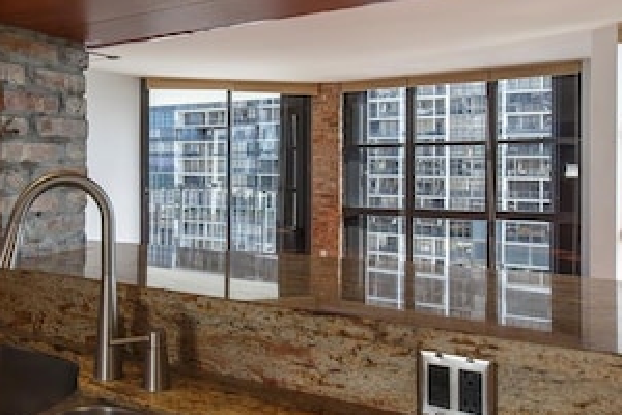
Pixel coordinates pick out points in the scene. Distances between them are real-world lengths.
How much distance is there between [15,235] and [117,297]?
0.28 m

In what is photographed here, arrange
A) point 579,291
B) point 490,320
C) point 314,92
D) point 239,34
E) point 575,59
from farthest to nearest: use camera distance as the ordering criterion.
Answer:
1. point 314,92
2. point 575,59
3. point 239,34
4. point 579,291
5. point 490,320

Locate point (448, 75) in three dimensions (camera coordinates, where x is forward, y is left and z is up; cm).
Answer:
(644, -129, 129)

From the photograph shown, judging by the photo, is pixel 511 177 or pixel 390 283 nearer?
pixel 390 283

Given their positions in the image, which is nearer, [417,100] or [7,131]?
[7,131]

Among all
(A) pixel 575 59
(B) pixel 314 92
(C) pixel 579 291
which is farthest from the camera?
(B) pixel 314 92

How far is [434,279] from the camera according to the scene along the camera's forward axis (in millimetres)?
1500

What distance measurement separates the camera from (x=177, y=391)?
45.7 inches

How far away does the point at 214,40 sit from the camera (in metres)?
4.46

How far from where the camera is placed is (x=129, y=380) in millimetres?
1202

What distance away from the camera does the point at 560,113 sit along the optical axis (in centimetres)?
620

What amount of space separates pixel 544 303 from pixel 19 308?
3.76ft

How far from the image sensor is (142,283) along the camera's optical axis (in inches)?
53.2

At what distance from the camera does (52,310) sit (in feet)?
4.74

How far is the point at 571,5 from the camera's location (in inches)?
152

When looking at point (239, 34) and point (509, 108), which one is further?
point (509, 108)

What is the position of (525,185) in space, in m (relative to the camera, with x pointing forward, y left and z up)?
(6.42, -1.94, 0.23)

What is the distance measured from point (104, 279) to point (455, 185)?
5832 millimetres

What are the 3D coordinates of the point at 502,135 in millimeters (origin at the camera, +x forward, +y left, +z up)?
(6449, -1759, 697)

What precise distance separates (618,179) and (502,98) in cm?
210

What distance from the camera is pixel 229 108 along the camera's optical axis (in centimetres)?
690

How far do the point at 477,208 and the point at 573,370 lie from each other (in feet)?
18.9

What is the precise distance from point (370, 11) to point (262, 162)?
3.56 m
